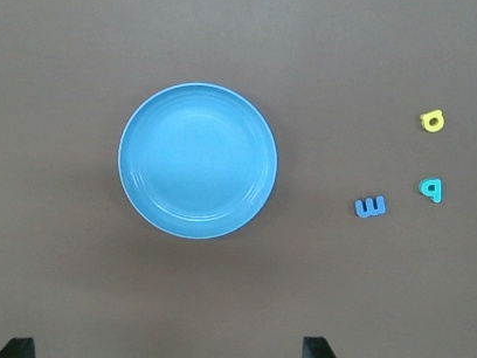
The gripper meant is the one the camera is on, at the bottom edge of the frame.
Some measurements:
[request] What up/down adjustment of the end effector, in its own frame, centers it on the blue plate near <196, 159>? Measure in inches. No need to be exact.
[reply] up by 2 inches
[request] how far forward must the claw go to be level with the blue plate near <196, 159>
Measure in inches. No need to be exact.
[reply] 17 inches
